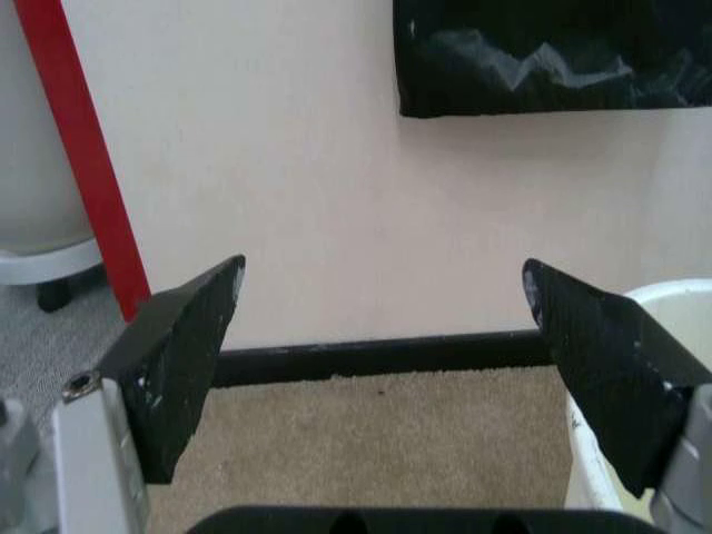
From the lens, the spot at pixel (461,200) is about 47.7 centimetres away.
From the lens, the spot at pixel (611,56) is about 36.2 centimetres away.
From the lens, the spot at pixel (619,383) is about 8.4 centimetres away.
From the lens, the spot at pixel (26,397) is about 58.8 centimetres away.
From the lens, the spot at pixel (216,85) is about 42.3 centimetres away.
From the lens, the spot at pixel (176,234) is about 49.6 centimetres away.
